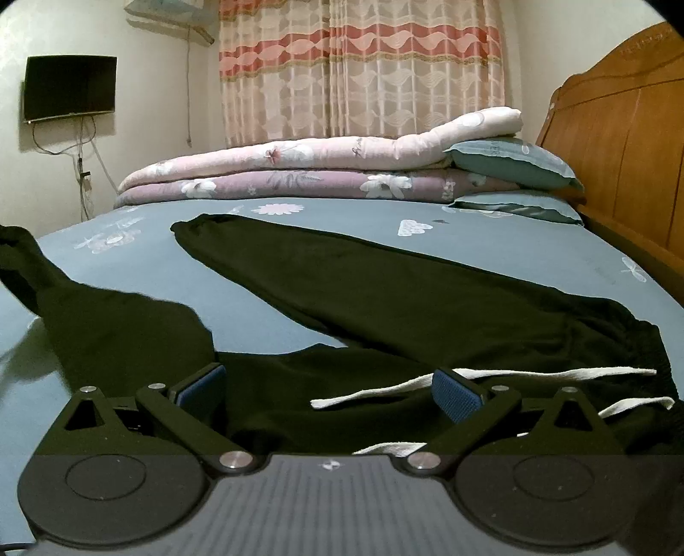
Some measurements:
Depth check: which is nearer the camera, the spot at (x=268, y=196) or the spot at (x=239, y=37)?
A: the spot at (x=239, y=37)
B: the spot at (x=268, y=196)
Answer: B: the spot at (x=268, y=196)
Has the folded quilts located at (x=299, y=171) got more than 0.5m of space between it and the camera?
A: Yes
B: No
Answer: A: Yes
Using depth, how far is the folded quilts located at (x=299, y=171) from the spot at (x=169, y=76)?
A: 2.0m
B: 9.4m
C: 3.3m
D: 5.6m
Answer: A: 2.0m
What's the depth to the spot at (x=169, y=76)?
A: 1.0m
B: 1.9m
Answer: B: 1.9m
